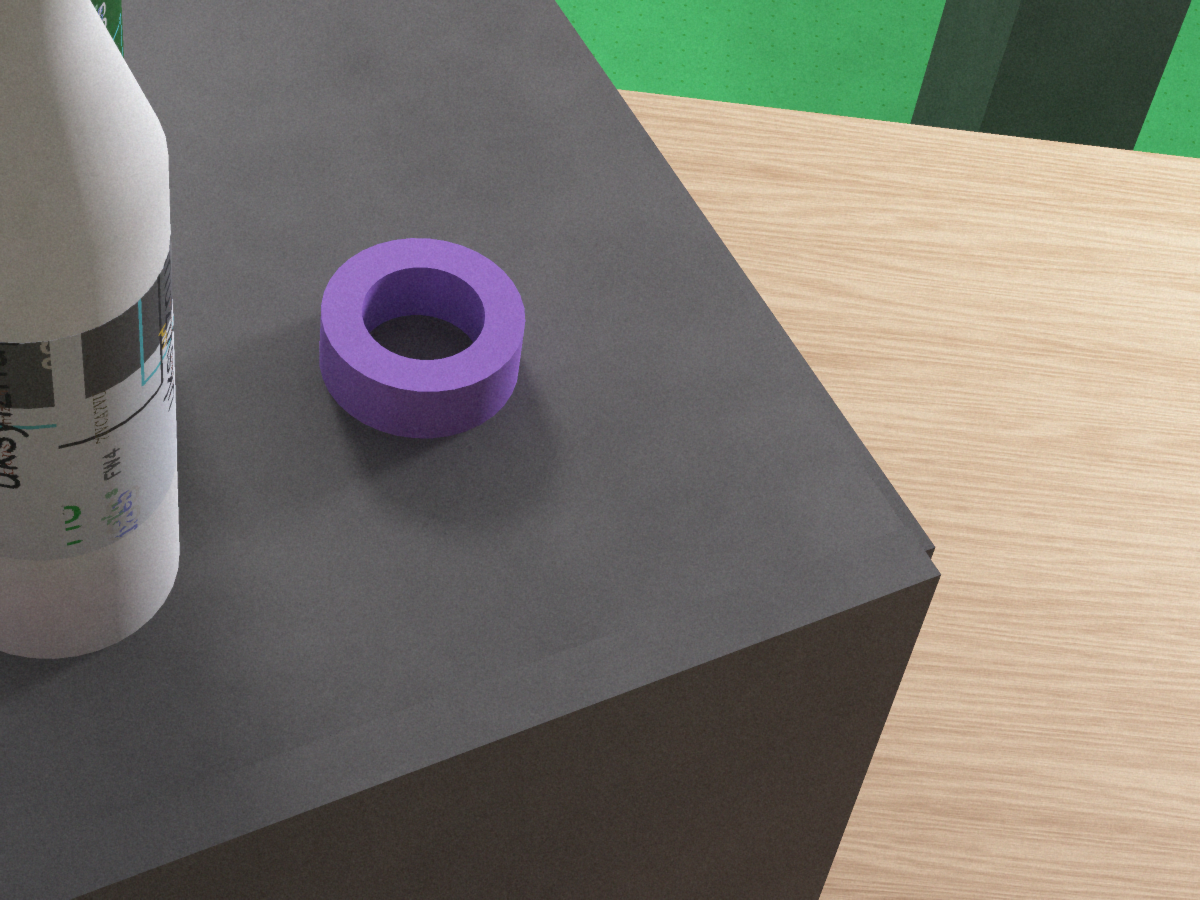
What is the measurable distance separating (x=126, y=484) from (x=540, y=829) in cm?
15.3

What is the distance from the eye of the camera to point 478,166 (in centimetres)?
71.4

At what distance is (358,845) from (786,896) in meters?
0.199

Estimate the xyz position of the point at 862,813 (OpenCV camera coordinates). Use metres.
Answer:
(0.095, 0.131, 0.907)

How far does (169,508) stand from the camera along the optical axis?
0.588 m

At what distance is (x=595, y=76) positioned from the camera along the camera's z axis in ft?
2.437

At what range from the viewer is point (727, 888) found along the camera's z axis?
73.5 cm

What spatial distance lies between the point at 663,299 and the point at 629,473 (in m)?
0.062

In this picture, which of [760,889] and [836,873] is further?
[836,873]

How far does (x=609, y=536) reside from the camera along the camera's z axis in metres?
0.638

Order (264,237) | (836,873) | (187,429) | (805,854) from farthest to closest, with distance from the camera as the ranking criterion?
(836,873), (805,854), (264,237), (187,429)

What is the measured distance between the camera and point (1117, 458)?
3.363 feet

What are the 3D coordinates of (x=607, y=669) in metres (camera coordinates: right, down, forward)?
(0.002, 0.053, 0.613)

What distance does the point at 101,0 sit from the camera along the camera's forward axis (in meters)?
0.571

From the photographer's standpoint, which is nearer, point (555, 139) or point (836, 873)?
point (555, 139)

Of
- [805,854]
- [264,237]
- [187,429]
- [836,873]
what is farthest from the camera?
[836,873]

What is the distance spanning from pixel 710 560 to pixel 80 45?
0.754 feet

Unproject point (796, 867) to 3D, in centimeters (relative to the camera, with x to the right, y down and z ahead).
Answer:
(5.8, 12.4, 74.8)

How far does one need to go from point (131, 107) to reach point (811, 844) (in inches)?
13.48

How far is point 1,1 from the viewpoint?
0.456 meters

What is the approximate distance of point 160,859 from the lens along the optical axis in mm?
567

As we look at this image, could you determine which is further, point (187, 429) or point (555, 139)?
point (555, 139)

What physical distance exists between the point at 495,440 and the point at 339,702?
0.296 ft
